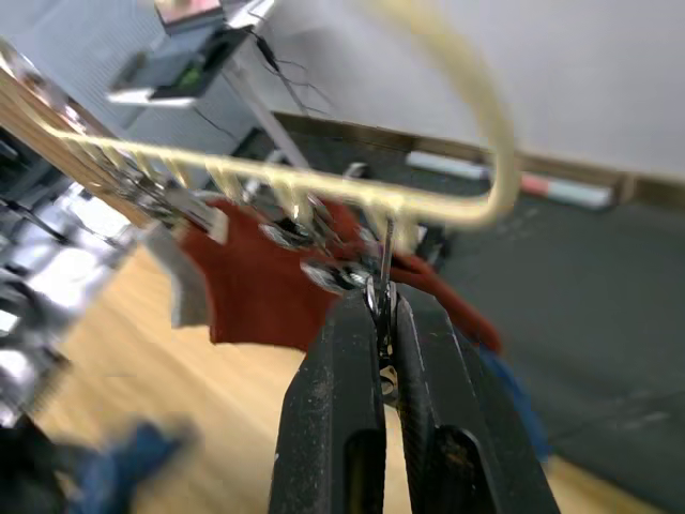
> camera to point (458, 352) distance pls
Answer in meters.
~0.071 m.
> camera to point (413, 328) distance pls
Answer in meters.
~0.078 m.
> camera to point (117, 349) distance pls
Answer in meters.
~0.574 m.
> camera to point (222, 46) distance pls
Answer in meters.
~1.032 m.
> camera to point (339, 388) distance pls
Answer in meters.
~0.065 m.
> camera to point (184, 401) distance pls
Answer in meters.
~0.486 m.
